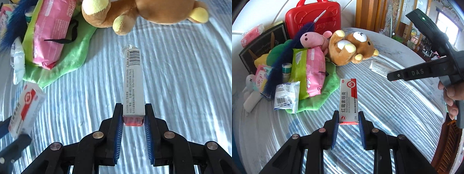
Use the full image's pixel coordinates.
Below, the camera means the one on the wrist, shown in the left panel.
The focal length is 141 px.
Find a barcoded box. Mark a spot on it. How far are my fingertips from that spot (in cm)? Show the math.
Where the fingertips would meet: pixel (134, 109), depth ≈ 12.9 cm
Barcoded box: pixel (133, 83), depth ≈ 11.7 cm
Forward = object depth - fingertip depth = 11.7 - 12.9 = -1.2 cm
Right of the fingertips ≈ -0.1 cm
Down from the fingertips ≈ -2.6 cm
Straight-line distance = sqrt(forward^2 + right^2 + down^2) = sqrt((-1.2)^2 + (-0.1)^2 + (-2.6)^2) = 2.9 cm
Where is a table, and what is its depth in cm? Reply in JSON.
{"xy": [205, 74], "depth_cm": 18.3}
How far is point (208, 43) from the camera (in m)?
0.199
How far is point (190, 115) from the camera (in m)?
0.169
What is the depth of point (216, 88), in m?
0.174
